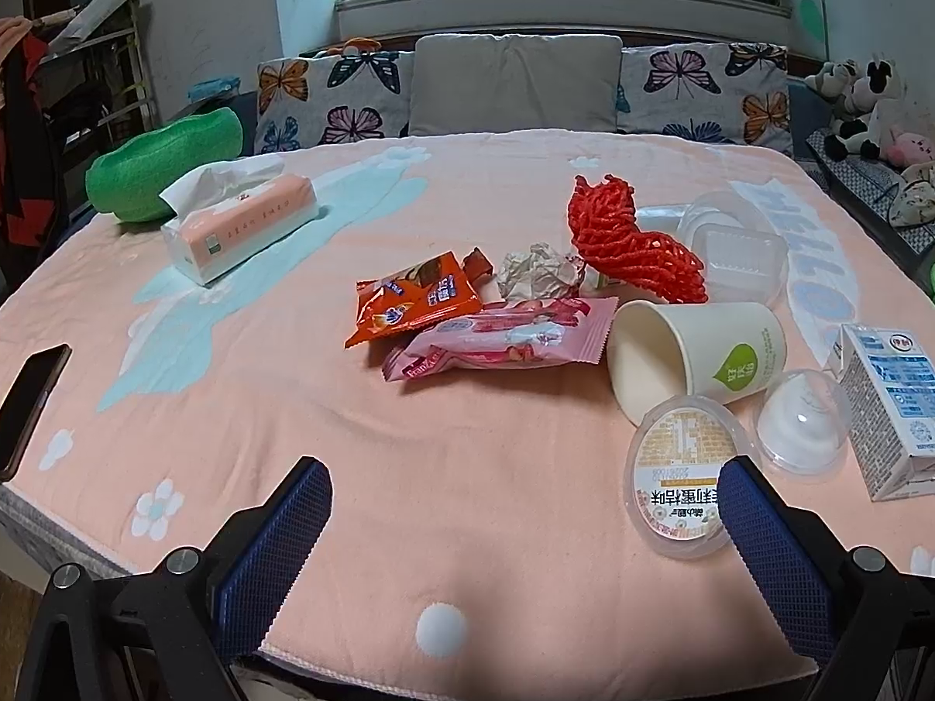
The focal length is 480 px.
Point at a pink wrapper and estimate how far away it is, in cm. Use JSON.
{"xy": [499, 339], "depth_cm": 23.8}
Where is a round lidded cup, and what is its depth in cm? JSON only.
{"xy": [685, 482], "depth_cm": 19.0}
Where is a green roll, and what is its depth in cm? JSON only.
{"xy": [158, 173], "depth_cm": 45.1}
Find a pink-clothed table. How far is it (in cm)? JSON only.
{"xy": [290, 420], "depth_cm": 25.7}
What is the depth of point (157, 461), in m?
0.229
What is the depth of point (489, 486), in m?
0.224
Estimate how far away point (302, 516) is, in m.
0.091
